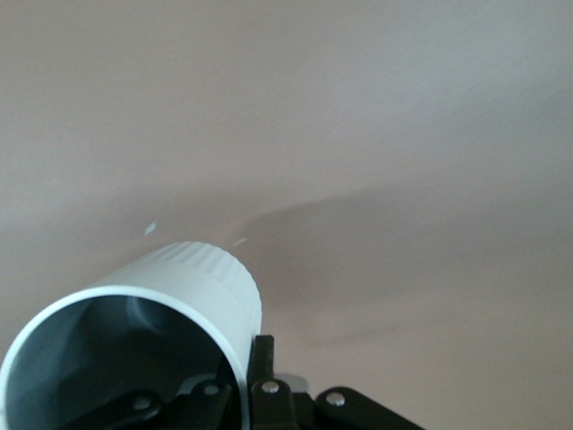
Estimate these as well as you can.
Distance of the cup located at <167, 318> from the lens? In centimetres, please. It's about 21.2 centimetres away.
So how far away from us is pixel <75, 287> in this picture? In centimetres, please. That's 28.5 centimetres.
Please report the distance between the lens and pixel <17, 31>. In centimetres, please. It's roughly 25.5 centimetres from the lens.
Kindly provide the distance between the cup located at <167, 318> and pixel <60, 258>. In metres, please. Looks like 0.124 metres.
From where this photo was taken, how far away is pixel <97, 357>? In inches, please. 6.7 inches, roughly.
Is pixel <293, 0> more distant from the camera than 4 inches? Yes.
